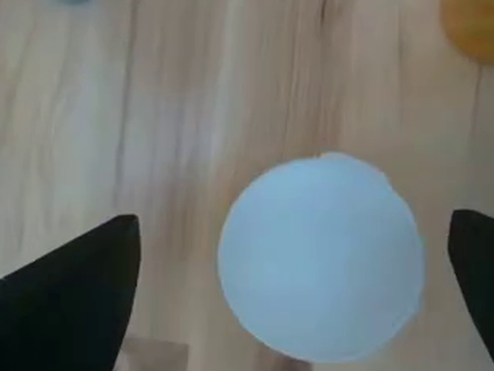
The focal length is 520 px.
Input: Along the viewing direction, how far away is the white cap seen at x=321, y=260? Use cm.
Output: 11.1
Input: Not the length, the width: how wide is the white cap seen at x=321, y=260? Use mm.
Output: 44
